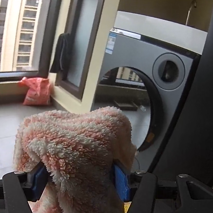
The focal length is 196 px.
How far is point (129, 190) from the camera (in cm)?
9.3
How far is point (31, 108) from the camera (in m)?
1.76
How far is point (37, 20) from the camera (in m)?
1.71
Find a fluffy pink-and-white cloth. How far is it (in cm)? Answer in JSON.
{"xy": [76, 137], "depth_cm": 13.0}
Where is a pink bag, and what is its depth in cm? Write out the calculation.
Location: (37, 91)
Edge pixels: (34, 77), (34, 105)
Apparent size = 105 − 77 = 28 px
True size ≈ 26.5 cm
Distance = focal length × true size ÷ apparent size = 196 × 26.5 ÷ 28 = 185.5 cm
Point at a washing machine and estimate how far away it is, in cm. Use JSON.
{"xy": [157, 90], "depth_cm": 92.8}
